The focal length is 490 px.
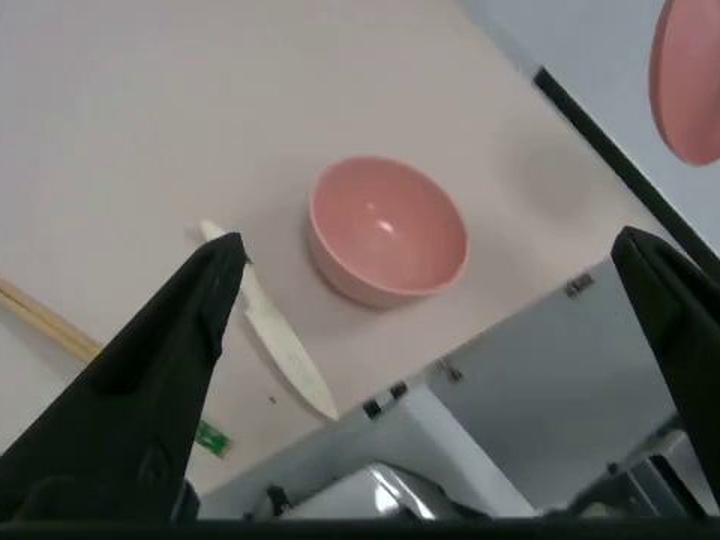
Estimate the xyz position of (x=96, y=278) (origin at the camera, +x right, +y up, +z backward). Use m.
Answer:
(-0.196, -0.006, -0.383)

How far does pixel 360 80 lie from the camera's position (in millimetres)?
639

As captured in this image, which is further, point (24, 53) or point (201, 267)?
point (24, 53)

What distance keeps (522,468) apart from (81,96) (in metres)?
1.080

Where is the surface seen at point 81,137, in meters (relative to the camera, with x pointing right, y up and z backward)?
(-0.242, 0.116, -0.448)

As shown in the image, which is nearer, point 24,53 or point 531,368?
point 24,53

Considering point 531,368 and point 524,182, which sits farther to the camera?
point 531,368

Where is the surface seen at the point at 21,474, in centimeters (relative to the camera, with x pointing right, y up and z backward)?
(-4.5, -2.7, -6.9)

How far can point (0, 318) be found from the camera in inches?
13.64

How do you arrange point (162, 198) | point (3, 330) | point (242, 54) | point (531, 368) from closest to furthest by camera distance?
point (3, 330)
point (162, 198)
point (242, 54)
point (531, 368)

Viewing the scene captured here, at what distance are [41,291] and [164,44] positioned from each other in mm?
318

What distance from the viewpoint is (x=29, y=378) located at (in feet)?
1.090

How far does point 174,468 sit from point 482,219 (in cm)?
52.1

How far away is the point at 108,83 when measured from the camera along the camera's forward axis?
492 mm

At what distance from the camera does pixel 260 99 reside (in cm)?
55.2

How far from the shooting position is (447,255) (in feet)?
1.471

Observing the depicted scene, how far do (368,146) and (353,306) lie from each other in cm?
21.8

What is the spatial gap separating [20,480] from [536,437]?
1104mm

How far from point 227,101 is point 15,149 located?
0.643ft

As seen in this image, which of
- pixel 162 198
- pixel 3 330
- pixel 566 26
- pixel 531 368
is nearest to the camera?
pixel 3 330

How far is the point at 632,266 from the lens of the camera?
0.378ft

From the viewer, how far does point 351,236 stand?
1.544 ft

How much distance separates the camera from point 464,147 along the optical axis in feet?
2.084
